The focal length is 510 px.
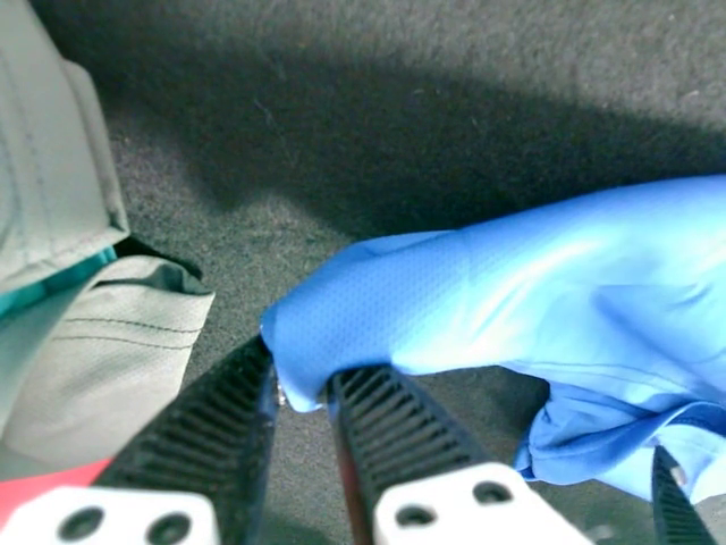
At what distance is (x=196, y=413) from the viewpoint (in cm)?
9.4

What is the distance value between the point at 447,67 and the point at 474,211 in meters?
0.04

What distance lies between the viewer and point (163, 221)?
0.16 meters

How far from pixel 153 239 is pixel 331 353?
0.08 m

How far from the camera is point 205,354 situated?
185mm

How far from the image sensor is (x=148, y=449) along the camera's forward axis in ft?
0.28

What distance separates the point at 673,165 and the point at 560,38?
0.05m

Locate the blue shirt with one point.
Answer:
(511, 295)

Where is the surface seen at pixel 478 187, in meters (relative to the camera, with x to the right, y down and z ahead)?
(0.038, -0.023, 0.154)

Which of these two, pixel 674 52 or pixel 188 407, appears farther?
pixel 674 52

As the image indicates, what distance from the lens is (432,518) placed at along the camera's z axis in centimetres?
7.3

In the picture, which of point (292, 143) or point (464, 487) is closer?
point (464, 487)

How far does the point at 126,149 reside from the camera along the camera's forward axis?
150 millimetres

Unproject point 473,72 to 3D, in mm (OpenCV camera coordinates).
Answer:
(33, -52, 139)

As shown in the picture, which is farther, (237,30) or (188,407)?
(237,30)

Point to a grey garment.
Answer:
(79, 308)

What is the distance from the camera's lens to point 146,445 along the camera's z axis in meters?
0.09

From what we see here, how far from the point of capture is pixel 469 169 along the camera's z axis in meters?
0.15

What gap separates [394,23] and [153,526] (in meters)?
0.12
